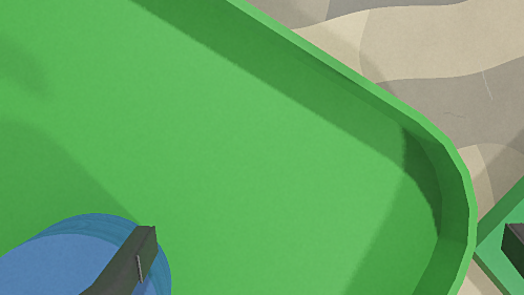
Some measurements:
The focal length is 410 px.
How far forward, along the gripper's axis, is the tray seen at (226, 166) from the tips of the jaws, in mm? The approach depth from the fingertips to the tray seen at (226, 166) is about 47 millimeters.
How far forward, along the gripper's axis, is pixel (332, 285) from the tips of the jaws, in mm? The approach depth from the fingertips to pixel (332, 285) is about 37 millimeters.
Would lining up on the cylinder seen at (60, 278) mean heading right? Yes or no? no
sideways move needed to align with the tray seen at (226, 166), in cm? Laterally, the tray seen at (226, 166) lies away from the gripper tips by 3.9 centimeters left.
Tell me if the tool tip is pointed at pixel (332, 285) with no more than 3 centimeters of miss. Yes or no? no
